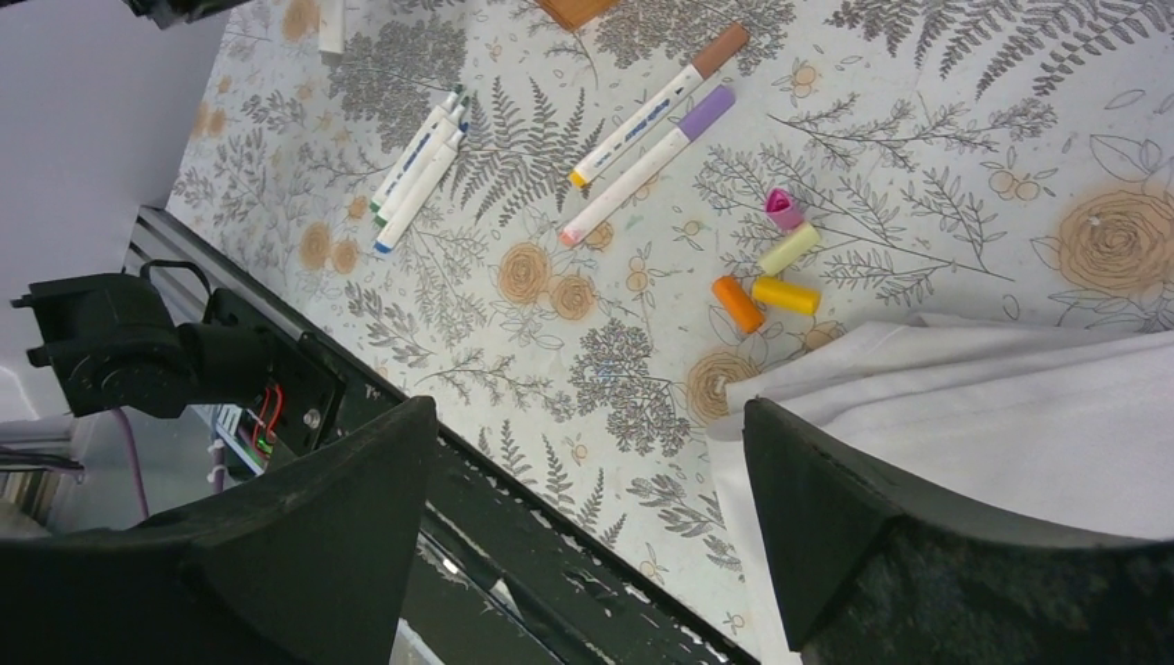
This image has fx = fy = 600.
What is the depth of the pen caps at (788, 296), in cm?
27.4
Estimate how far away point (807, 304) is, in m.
0.281
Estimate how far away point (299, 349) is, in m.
0.475
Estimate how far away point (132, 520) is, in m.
0.596
